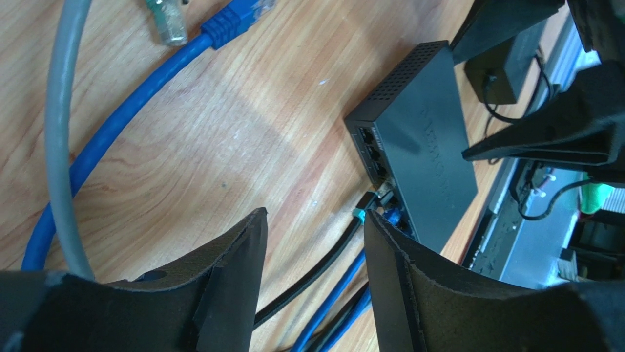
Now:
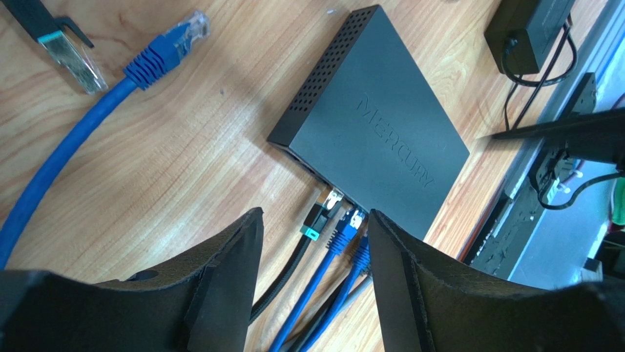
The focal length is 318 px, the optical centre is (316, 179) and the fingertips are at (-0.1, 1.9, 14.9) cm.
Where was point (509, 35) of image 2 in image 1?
[487, 72]
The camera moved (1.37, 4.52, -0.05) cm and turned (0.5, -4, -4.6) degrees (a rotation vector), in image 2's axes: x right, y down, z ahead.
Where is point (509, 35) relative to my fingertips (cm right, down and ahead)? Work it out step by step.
Match in image 1: (487, 72)
Lens distortion: small
With the camera's turn undone = (487, 72) rotated by (-0.5, 4, 4.6) degrees = (525, 86)
Parallax in y = 86 - 35 = 51 px
Pixels from centre = 86 - 179 = -93 px
Depth = (focal length * move down - pixels from centre * move ahead) / parallax = (318 * 4.52 - (-93) * (-0.05)) / 51 = (1437.36 - 4.65) / 51 = 1432.71 / 51 = 28.1 cm
Right of the camera ~ 17.2 cm
Down from the camera ~ -12.9 cm
From the fingertips = (right, down, depth) - fingertips = (17.2, -12.9, 28.1) - (-0.1, 1.9, 14.9) = (17.3, -14.8, 13.2) cm
Between the fingers? no
